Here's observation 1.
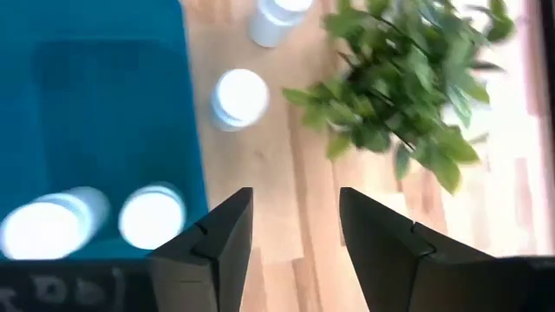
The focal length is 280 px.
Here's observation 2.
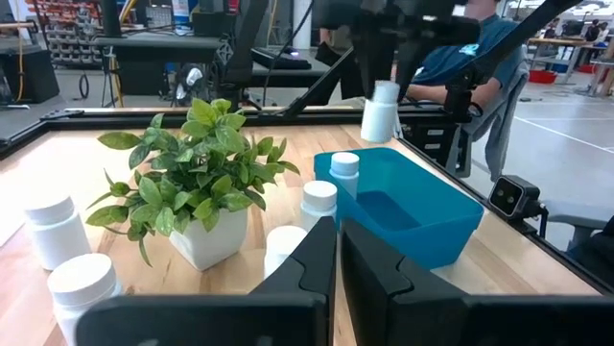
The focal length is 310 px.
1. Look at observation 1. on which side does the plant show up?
right
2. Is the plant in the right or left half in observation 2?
left
